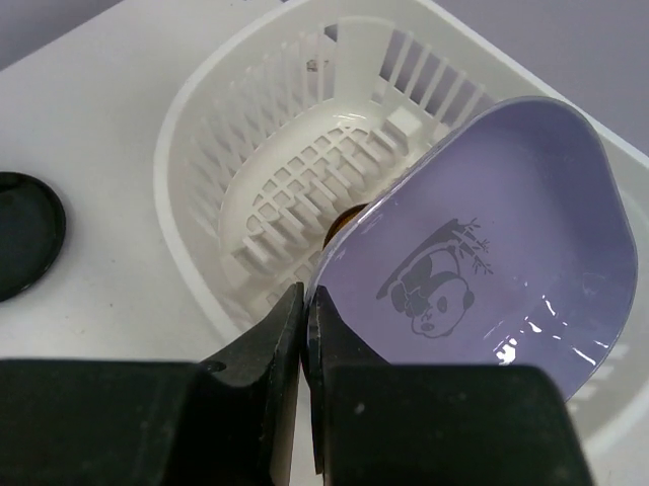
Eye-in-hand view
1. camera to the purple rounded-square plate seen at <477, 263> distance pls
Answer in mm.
Around 196 mm.
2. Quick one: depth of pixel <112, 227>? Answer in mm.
About 427 mm from the camera.
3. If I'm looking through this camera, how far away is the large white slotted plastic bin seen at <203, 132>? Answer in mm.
About 349 mm.
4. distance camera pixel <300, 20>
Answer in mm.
353 mm from the camera.
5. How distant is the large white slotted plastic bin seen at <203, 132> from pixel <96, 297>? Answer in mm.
Best guess: 204 mm.
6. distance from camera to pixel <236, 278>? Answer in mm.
417 mm from the camera.
